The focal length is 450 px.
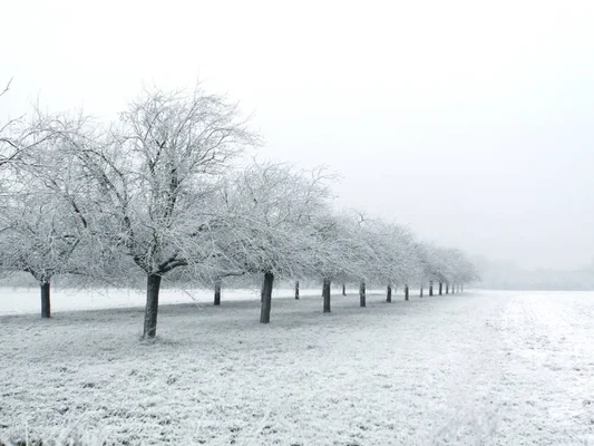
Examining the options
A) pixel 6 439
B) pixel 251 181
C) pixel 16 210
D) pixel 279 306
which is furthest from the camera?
pixel 279 306

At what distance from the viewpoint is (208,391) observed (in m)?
8.84

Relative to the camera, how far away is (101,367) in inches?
426

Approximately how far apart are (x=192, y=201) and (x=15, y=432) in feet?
29.3

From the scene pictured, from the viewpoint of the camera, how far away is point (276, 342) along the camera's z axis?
15.7 meters

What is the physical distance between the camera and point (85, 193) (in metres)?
13.3

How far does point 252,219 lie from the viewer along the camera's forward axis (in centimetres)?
1428

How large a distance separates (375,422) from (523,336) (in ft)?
49.3

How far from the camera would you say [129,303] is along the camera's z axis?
121 ft

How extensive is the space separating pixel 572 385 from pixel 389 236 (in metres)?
21.2

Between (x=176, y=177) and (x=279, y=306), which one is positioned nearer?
(x=176, y=177)

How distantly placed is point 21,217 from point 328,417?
7304 mm

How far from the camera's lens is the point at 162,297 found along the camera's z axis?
49.4m

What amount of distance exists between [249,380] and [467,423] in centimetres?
454

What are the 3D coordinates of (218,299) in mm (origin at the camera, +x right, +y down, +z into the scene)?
(-6037, 5901, 34735)

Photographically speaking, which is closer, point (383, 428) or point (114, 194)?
point (383, 428)

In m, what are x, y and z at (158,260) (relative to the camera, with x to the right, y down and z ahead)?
(-4.37, 1.18, 14.16)

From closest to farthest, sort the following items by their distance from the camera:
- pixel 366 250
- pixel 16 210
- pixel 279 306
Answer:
pixel 16 210, pixel 366 250, pixel 279 306

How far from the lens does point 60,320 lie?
22590 millimetres

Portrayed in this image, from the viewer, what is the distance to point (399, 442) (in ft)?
21.3

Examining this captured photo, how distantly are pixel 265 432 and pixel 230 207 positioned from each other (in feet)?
30.4

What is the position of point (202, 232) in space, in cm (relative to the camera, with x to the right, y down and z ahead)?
(-295, 30, 1398)

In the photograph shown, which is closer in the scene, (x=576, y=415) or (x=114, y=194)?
(x=576, y=415)
